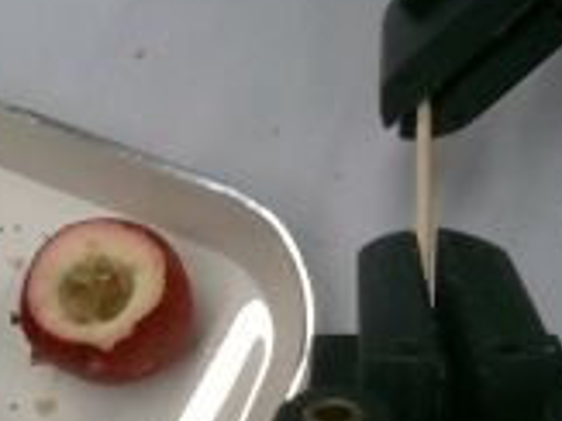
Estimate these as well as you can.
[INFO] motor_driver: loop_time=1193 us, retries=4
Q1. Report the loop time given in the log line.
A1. 1193 us

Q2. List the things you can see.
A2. A red apple with a hollowed-out top, a pale tray with a metallic-looking rim, a thin wooden stick and black gripper parts are in view.

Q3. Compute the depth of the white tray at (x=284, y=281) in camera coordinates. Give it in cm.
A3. The distance between the lens and the white tray at (x=284, y=281) is 14.7 centimeters.

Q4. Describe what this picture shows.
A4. A cored red apple sits on a shiny pale tray at the left, while black gripper parts at the right hold a thin wooden stick above a light grey surface.

